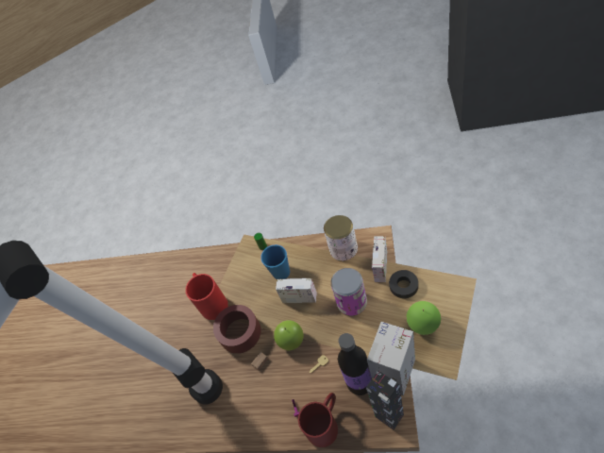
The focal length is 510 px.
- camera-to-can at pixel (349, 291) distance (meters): 1.2
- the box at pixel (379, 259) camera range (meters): 1.3
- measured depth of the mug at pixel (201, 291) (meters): 1.3
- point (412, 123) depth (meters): 2.5
